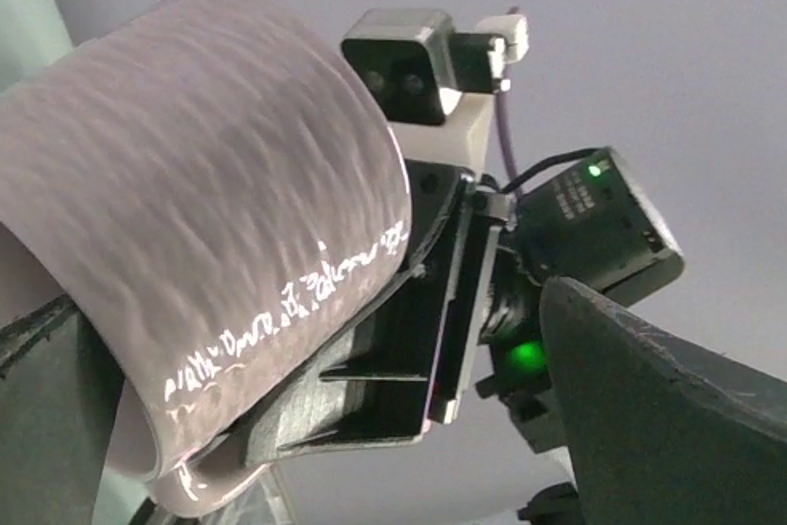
**Would pushing the mauve cup toward the green light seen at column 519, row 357 send it rightward in this image?**
yes

**Would a gripper moving from the green light to the mauve cup need to go leftward in the frame?**
yes

**If the gripper always grabs whichever remaining object is closest to the camera, would it grab the mauve cup earlier than the green light?**
yes

**Sweeping a ruler's edge bottom-to-top across the picture, which object does it meet first, the mauve cup or the green light?**
the green light

**With y pointing up, when moving the mouse from the green light to the mauve cup, is the vertical offset positive or negative?**
positive

